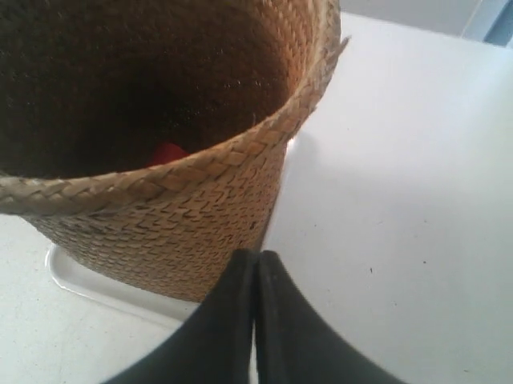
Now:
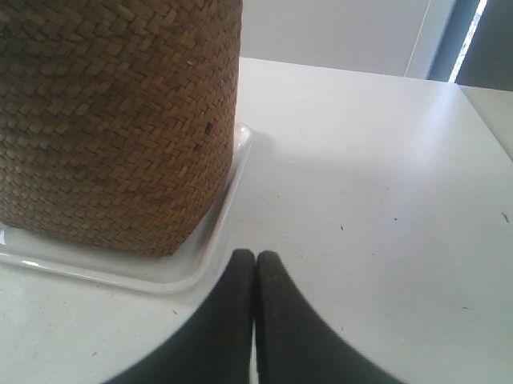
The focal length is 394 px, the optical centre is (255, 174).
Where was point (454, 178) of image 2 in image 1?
[496, 214]
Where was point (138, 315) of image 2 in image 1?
hidden
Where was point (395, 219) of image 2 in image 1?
[425, 264]
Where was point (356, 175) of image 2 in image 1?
[396, 202]
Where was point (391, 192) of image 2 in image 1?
[428, 228]
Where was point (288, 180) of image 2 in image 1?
[328, 204]
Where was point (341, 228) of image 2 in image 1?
[371, 270]
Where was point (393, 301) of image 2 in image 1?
[404, 360]
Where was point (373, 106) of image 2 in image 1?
[432, 98]
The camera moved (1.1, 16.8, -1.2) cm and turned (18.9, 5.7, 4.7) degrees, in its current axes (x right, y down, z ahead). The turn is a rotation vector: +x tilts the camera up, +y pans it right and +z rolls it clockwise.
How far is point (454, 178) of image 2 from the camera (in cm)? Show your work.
Same point in image 1: (496, 214)
Lens distortion: small
Without the rotation = (496, 214) rotated by (-18.9, -5.7, -4.7) degrees = (470, 329)
Parallax in y = 329 - 178 = 151 px
Pixels from centre = 329 - 174 = 155 px
Depth = (focal length · move down - pixels from centre · move ahead) / parallax = (394 · 16.8 - 155 · (-1.2)) / 151 = (6619.2 - (-186)) / 151 = 6805.2 / 151 = 45.1 cm
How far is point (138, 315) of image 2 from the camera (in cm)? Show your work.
Same point in image 1: hidden, so can't triangulate
Depth by eye ≈ 29.1 cm
